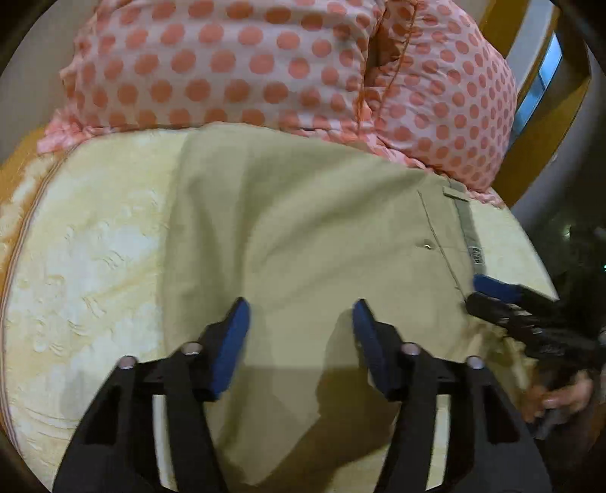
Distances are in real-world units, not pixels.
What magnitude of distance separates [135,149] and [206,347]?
0.740 ft

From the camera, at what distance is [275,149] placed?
0.160 meters

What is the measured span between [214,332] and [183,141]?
21.5 cm

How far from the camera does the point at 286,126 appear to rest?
0.852ft

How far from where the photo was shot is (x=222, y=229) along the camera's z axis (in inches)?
4.70

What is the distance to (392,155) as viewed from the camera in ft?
1.059

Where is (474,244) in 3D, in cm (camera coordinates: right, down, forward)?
(20.5, -0.5, 22.3)

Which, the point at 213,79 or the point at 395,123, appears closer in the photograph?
the point at 213,79

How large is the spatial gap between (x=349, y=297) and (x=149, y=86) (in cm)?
28.8

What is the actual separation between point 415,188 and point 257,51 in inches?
9.21

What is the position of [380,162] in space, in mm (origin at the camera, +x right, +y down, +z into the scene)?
(80, -88, 217)

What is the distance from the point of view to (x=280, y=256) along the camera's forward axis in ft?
0.440

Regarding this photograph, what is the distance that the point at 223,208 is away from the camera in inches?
4.84

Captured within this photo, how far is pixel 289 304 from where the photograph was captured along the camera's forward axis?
4.95 inches

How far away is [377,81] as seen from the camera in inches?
12.54

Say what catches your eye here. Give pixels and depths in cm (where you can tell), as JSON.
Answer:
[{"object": "khaki pants", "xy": [311, 243], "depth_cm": 14.8}, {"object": "cream patterned bedspread", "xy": [87, 258]}]

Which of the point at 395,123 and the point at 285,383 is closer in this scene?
the point at 285,383

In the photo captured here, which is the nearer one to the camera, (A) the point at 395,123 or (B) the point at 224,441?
(B) the point at 224,441
